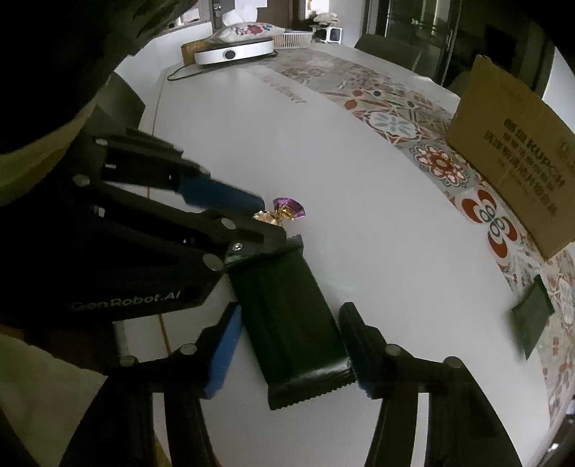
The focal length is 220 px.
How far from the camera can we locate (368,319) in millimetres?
120

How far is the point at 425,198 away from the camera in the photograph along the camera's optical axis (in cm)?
17.2

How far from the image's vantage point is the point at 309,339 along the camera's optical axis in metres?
0.108

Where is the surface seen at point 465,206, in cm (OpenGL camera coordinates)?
(17.6, 4.1, -17.0)

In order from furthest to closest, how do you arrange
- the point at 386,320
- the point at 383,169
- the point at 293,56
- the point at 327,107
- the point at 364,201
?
1. the point at 293,56
2. the point at 327,107
3. the point at 383,169
4. the point at 364,201
5. the point at 386,320

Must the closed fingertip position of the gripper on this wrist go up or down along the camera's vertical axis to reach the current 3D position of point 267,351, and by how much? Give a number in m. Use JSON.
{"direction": "down", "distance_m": 0.018}

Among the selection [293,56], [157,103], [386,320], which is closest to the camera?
[386,320]

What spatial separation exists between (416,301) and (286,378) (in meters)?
0.093

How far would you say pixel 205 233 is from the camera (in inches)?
2.89

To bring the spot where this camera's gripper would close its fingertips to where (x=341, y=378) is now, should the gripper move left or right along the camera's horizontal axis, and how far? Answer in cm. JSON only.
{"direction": "right", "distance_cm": 2.5}

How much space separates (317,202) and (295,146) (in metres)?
0.080

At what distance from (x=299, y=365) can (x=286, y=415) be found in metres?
0.031

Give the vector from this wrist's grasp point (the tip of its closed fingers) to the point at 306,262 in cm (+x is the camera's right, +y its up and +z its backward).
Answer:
(0.8, 2.7, -0.4)

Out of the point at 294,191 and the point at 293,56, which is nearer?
the point at 294,191

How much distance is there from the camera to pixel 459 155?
221 mm

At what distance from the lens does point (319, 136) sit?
217 millimetres

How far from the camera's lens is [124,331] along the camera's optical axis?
111mm

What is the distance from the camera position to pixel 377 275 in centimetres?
13.5

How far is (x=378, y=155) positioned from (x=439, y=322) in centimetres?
16.7

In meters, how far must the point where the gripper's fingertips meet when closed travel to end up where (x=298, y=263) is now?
0.027

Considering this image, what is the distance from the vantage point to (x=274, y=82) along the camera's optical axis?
32.7cm

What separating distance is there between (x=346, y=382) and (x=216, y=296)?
90 millimetres

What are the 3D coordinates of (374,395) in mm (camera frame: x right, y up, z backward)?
(30, -53, -62)

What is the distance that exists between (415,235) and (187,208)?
0.181 m

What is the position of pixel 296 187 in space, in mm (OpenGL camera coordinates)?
(4, 48, -175)
